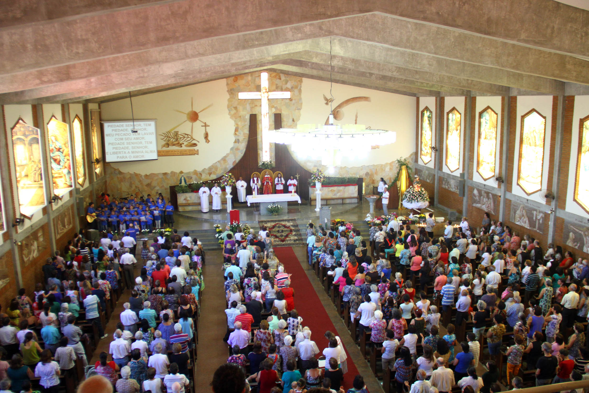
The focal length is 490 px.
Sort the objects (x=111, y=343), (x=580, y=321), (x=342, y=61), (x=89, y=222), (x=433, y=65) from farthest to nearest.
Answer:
(x=89, y=222) > (x=342, y=61) > (x=433, y=65) > (x=580, y=321) > (x=111, y=343)

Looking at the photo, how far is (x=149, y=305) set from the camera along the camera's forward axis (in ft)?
31.1

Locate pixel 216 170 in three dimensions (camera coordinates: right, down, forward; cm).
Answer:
(-365, -124, 2292)

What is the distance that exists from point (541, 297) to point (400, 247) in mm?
4306

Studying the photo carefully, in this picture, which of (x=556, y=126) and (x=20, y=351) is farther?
(x=556, y=126)

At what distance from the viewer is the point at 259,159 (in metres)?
23.0

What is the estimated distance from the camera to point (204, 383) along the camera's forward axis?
9094 mm

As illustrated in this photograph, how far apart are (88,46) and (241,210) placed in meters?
15.1

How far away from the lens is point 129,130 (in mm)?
19906

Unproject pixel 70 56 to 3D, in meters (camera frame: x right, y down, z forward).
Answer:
(-2.98, -1.87, 6.50)

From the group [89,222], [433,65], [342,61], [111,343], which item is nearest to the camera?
[111,343]

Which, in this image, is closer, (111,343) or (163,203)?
(111,343)

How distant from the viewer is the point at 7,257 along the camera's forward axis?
37.9 feet

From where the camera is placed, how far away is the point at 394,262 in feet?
47.2

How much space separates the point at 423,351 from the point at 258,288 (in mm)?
3921

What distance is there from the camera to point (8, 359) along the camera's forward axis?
347 inches

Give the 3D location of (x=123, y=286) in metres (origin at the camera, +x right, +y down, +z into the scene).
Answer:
(-4.84, 2.55, 13.84)

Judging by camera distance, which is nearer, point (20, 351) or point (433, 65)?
point (20, 351)

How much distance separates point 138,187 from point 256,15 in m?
17.1

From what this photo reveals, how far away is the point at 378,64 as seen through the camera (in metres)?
14.8

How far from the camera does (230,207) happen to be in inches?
819

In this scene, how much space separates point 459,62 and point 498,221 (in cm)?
671

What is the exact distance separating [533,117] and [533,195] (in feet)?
7.81
